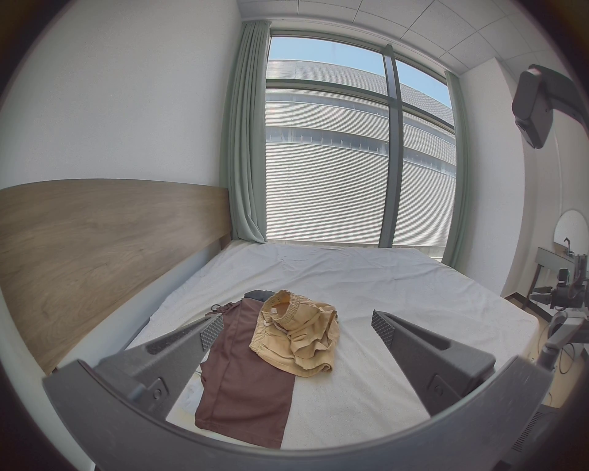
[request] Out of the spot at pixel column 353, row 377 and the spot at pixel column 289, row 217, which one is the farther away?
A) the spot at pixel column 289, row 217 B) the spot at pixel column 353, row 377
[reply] A
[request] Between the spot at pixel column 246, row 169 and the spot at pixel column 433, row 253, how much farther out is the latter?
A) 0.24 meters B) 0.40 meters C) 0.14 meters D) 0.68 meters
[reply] B
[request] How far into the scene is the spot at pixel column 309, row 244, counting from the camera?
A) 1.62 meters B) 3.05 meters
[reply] A
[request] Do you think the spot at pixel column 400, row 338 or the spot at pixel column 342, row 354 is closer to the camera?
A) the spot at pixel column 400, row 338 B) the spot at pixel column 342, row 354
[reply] A
